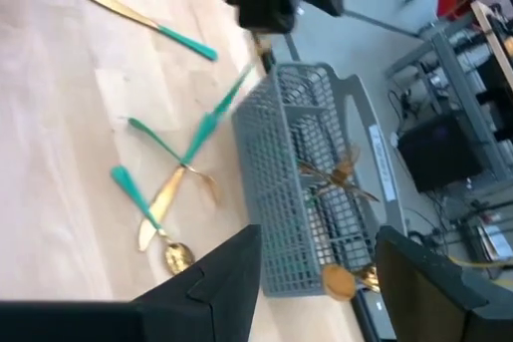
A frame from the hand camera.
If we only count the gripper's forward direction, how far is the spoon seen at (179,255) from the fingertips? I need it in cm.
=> 25.1cm
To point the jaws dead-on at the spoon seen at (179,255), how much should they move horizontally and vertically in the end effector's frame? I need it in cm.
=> 14.9cm left, 17.6cm down
